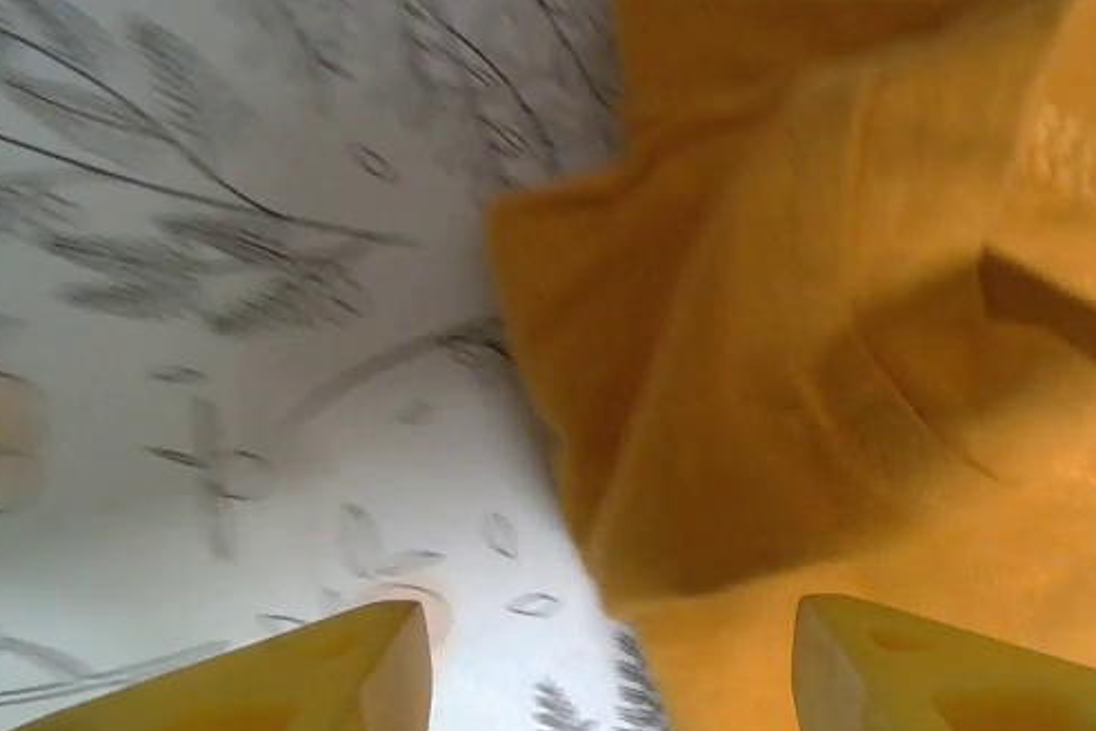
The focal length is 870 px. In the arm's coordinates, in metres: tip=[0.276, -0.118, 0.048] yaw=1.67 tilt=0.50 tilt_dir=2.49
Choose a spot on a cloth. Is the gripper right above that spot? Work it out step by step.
Cloth: pixel (917, 318)
Going straight down, the gripper lands at: (529, 537)
Error right in the image ≈ 0.041 m
Error up in the image ≈ 0.032 m
Image right, in the arm's axes = (cos(yaw), sin(yaw)) = (cos(1.67), sin(1.67)) = (-0.099, 0.995)
Image up, in the arm's axes = (-sin(yaw), cos(yaw)) = (-0.995, -0.099)
Move = error right * image right + error up * image up = 0.041 * (-0.099, 0.995) + 0.032 * (-0.995, -0.099) = (-0.036, 0.038) m
Target = tip + move = (0.276, -0.118) + (-0.036, 0.038) = (0.240, -0.080) m
Length of the move = sqrt((-0.036)^2 + 0.038^2) = 0.052 m
Lined up (within 0.02 m)? 0.052 >= 0.02, so no
